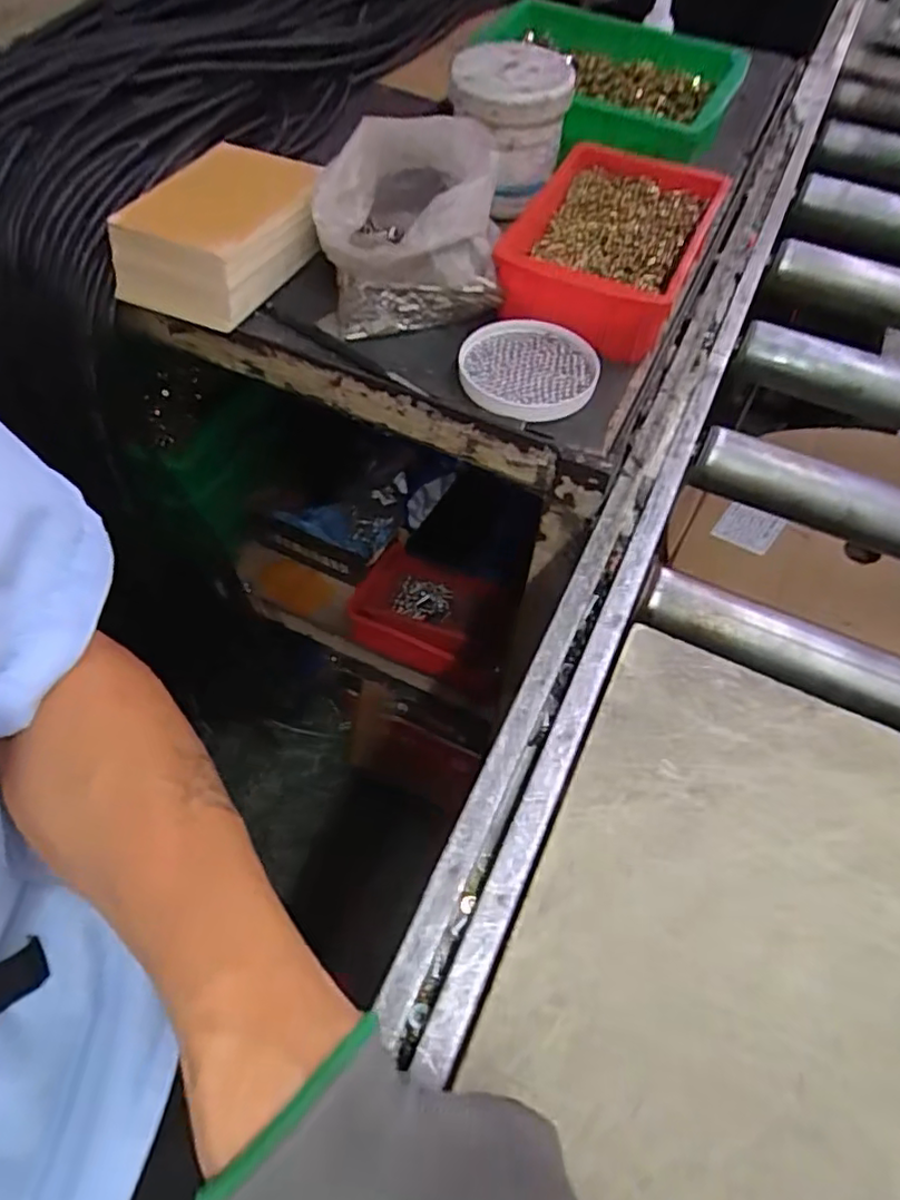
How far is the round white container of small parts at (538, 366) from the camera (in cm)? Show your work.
Opposite edges: (457, 371), (600, 371)
True size ~ 10.3 cm
Size in pixels = 600 - 457 = 143 px
Focal length ~ 670 px
Depth = focal length * true size / size in pixels = 670 * 10.3 / 143 = 48.3 cm
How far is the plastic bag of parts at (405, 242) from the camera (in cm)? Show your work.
Opposite edges: (401, 118), (401, 334)
True size ~ 16.3 cm
Size in pixels = 334 - 118 = 216 px
Depth = focal length * true size / size in pixels = 670 * 16.3 / 216 = 50.6 cm
